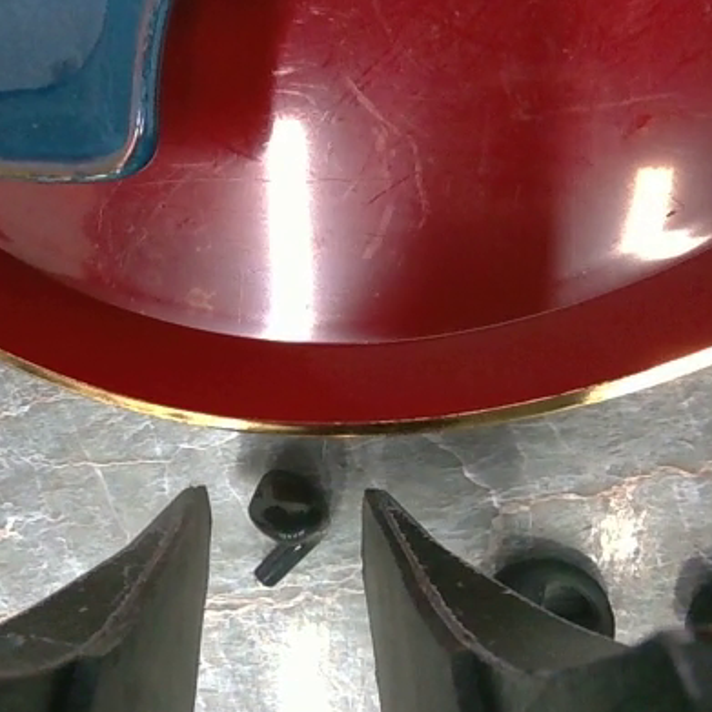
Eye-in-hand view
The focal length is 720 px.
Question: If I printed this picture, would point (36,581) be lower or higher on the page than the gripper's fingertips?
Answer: lower

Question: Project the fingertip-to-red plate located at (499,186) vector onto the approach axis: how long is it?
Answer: ~3.1 centimeters

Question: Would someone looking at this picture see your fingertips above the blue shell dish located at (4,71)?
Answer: no

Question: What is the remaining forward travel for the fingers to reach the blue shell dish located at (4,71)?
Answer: ~3.4 centimeters

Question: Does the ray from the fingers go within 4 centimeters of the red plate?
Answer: no

